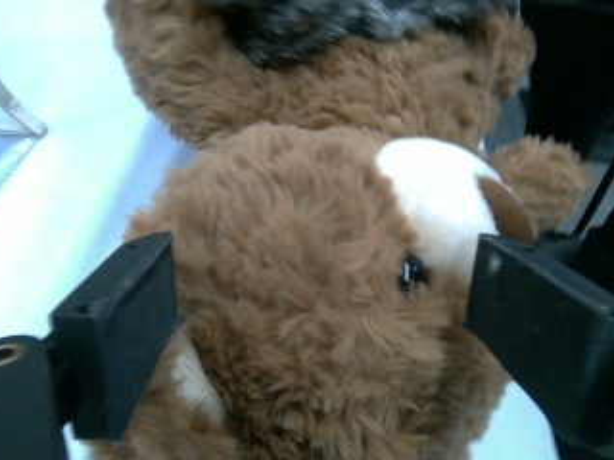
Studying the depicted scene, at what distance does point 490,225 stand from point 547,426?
126 mm

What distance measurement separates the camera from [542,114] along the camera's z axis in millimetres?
418

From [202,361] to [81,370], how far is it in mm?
35

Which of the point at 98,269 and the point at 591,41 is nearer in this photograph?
the point at 98,269

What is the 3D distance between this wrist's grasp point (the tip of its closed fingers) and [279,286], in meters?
0.024

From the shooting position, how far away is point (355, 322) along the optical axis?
91 mm

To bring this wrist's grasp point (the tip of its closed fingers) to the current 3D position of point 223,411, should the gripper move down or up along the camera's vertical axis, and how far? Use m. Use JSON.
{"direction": "down", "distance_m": 0.033}

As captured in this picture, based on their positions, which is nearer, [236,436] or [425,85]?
[236,436]

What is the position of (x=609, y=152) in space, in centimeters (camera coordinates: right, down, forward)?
(79.0, -20.4, 112.4)

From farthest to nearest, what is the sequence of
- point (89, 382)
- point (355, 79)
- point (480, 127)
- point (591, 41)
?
point (591, 41), point (480, 127), point (355, 79), point (89, 382)

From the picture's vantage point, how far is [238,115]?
0.155 metres

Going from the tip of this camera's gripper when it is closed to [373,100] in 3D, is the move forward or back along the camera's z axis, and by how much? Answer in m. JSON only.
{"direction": "forward", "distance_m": 0.039}

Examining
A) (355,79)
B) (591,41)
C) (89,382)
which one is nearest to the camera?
(89,382)

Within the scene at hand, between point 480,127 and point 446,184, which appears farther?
point 480,127

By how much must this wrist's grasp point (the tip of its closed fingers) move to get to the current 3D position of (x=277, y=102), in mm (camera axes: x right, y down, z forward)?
(-15, -55, 41)

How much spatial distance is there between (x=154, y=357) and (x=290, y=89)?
0.111 m

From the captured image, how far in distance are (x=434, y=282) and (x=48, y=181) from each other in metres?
0.246

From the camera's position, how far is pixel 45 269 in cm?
21.4

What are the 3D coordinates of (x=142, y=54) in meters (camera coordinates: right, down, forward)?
(-0.063, -0.067, 0.156)

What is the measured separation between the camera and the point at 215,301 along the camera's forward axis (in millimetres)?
94

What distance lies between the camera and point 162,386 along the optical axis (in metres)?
0.085

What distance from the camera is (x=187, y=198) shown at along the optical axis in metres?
0.099

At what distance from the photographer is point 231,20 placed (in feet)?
0.512

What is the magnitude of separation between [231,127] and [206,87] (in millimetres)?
17

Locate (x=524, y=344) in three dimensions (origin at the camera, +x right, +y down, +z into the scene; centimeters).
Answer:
(4.1, 2.1, 8.0)

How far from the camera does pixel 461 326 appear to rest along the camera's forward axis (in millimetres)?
100
